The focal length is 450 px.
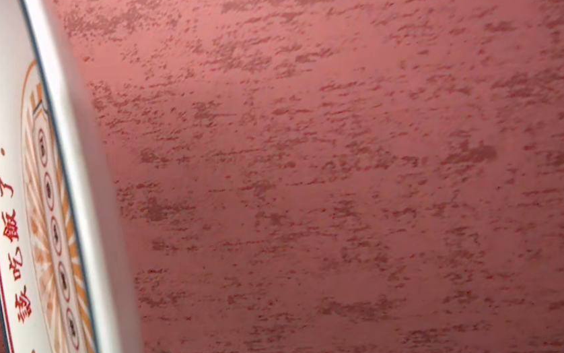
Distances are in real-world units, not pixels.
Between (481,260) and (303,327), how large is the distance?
6.67 inches

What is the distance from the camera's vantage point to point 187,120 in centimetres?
40.6

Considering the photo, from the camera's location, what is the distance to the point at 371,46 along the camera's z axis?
41.7 centimetres

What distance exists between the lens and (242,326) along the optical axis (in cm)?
49.0

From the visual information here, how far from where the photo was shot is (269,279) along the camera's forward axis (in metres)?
0.48

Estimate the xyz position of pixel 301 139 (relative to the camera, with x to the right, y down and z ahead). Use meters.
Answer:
(0.013, -0.032, 0.432)

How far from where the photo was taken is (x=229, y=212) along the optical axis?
0.44 meters

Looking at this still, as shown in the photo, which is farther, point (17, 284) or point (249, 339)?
point (249, 339)

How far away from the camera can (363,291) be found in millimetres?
497

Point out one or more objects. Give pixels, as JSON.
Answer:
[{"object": "orange sunburst plate", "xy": [46, 181]}]

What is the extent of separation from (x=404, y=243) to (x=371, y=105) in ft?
0.42

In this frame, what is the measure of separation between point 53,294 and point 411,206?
1.239ft

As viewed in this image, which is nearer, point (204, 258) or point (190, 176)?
point (190, 176)

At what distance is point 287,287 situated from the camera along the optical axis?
482mm

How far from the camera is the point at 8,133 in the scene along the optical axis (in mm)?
151

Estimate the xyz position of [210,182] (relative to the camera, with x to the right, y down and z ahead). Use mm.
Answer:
(-68, 5, 430)

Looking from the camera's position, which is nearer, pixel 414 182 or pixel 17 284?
pixel 17 284

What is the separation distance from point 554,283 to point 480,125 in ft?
0.54
